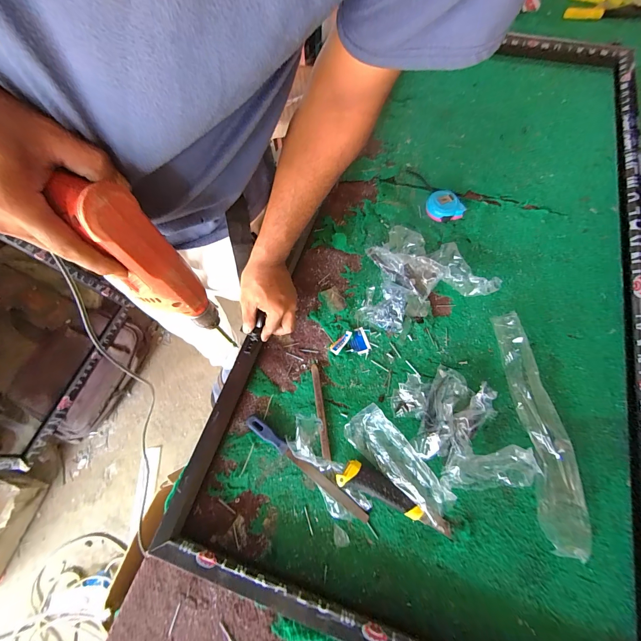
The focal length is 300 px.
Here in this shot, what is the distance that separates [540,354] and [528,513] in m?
0.254

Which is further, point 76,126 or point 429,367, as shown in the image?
point 429,367

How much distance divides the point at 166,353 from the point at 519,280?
1.265m

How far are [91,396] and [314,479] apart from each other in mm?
1053

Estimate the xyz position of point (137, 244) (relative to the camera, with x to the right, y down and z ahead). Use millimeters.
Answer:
(-158, -66, 258)

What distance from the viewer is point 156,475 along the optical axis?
1.092 meters

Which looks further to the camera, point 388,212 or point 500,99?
point 500,99

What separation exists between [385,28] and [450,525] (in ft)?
1.895

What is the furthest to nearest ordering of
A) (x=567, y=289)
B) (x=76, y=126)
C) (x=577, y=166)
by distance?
(x=577, y=166)
(x=567, y=289)
(x=76, y=126)

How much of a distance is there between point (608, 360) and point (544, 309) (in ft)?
0.410

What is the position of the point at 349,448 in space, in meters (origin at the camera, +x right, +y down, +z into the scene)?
(0.046, 0.204, 0.478)

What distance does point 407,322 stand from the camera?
1.817 ft

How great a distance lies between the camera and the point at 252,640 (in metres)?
0.397

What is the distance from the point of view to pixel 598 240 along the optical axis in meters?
0.607

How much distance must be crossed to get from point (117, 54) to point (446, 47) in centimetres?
23.4

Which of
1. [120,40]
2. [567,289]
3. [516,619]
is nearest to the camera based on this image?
[120,40]

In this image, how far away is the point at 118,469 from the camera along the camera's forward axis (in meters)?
1.093

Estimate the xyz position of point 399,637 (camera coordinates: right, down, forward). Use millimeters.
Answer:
(97, 388, 367)

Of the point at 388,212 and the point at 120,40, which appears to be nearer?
the point at 120,40

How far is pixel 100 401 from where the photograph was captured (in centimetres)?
109.6

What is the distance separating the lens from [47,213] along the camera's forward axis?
8.74 inches

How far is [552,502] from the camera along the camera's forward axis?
0.435 m

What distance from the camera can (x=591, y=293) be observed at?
1.845 feet
